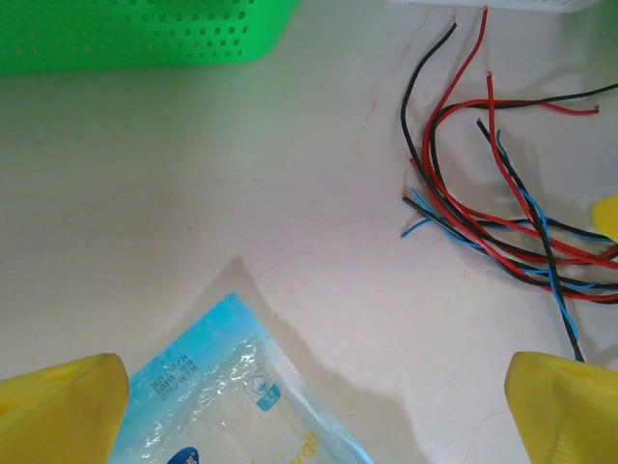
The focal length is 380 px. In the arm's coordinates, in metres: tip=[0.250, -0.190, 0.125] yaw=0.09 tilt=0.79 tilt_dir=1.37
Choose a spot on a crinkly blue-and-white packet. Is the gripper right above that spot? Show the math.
Crinkly blue-and-white packet: pixel (222, 398)
Where the gripper would land: (259, 362)
Gap right in the picture ≈ -0.018 m
Gap up in the picture ≈ -0.016 m
Picture right, in the arm's axes = (cos(yaw), sin(yaw)) = (cos(0.09), sin(0.09)) = (0.996, 0.090)
Picture up, in the arm's axes = (-sin(yaw), cos(yaw)) = (-0.090, 0.996)
Move = gap right × picture right + gap up × picture up = -0.018 × (0.996, 0.090) + (-0.016) × (-0.090, 0.996) = (-0.016, -0.018) m
Target = tip + move = (0.250, -0.190) + (-0.016, -0.018) = (0.234, -0.208) m
Length of the move = √((-0.016)² + (-0.018)²) = 0.024 m
Lined up (within 0.02 m)? 0.024 ≥ 0.02, so no
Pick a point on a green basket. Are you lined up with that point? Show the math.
Green basket: pixel (45, 34)
Where the gripper would land: (259, 362)
Gap right in the picture ≈ -0.102 m
Gap up in the picture ≈ 0.137 m
Picture right, in the arm's axes = (cos(yaw), sin(yaw)) = (cos(0.09), sin(0.09)) = (0.996, 0.090)
Picture up, in the arm's axes = (-sin(yaw), cos(yaw)) = (-0.090, 0.996)
Move = gap right × picture right + gap up × picture up = -0.102 × (0.996, 0.090) + 0.137 × (-0.090, 0.996) = (-0.114, 0.127) m
Target = tip + move = (0.250, -0.190) + (-0.114, 0.127) = (0.136, -0.063) m
Length of the move = √((-0.114)² + 0.127²) = 0.171 m
Lined up (within 0.02 m)? 0.171 ≥ 0.02, so no
